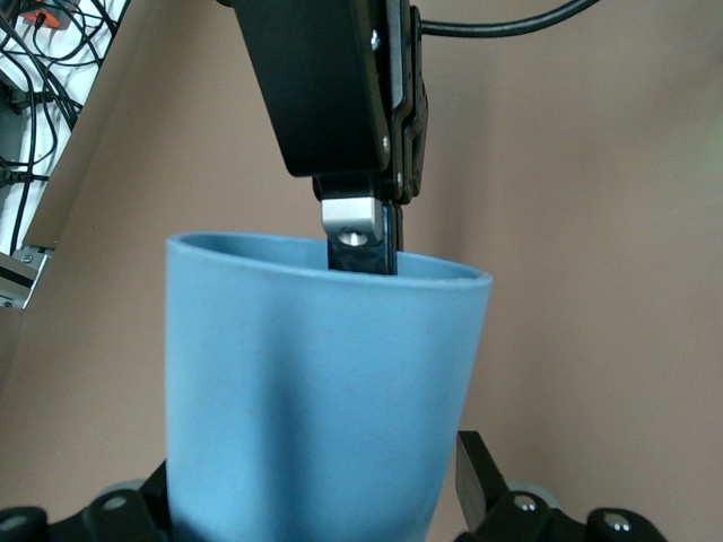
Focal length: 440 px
Question: I want to know how far the cup near [322, 395] is from the camera. Answer in a sentence.
Answer: From the viewpoint of this photo, the cup near [322, 395] is 4.0 inches away.

Question: Estimate, in the real 3D scene, the distance from the cup near [322, 395] to the surface at [167, 410]. Answer in a sentence.
Answer: The distance separating the cup near [322, 395] and the surface at [167, 410] is roughly 1.7 inches.

Question: How distant is the surface at [80, 258] from the surface at [418, 385]? Answer in a sentence.
Answer: Measured in 3D, the distance from the surface at [418, 385] to the surface at [80, 258] is 22.7 inches.

Question: Measure the surface at [70, 465] to the surface at [698, 108], straight line. Answer in a sentence.
Answer: A string stretched from the surface at [70, 465] to the surface at [698, 108] would measure 37.7 inches.

Question: Nearer to camera: the surface at [698, 108], or the surface at [54, 289]? Answer in a sentence.
Answer: Looking at the surface at [698, 108] and the surface at [54, 289], the camera sits closer to the surface at [54, 289].

Question: In terms of distance from the camera, does the surface at [167, 410] exceed the surface at [70, 465]?
Answer: No.

